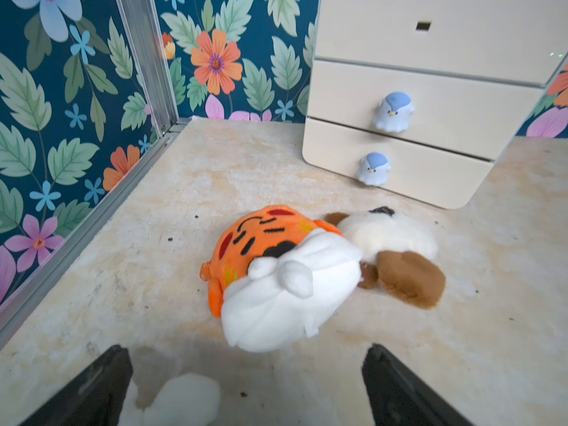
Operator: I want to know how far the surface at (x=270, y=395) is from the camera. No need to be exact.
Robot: about 150 mm
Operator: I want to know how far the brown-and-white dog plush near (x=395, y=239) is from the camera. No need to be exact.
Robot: about 196 mm
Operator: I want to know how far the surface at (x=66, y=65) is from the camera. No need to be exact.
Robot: about 262 mm
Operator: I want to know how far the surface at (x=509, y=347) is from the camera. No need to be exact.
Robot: about 185 mm
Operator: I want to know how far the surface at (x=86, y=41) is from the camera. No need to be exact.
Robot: about 284 mm
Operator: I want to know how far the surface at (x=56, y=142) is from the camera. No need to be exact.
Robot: about 258 mm
